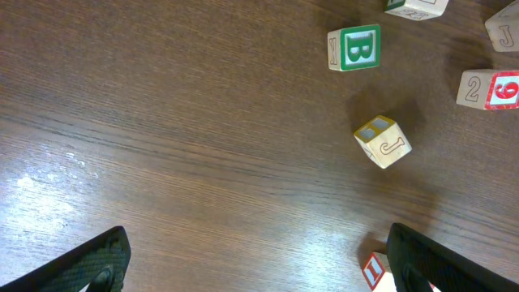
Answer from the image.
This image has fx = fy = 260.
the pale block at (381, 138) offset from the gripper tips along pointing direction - 5 inches
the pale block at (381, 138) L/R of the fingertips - right
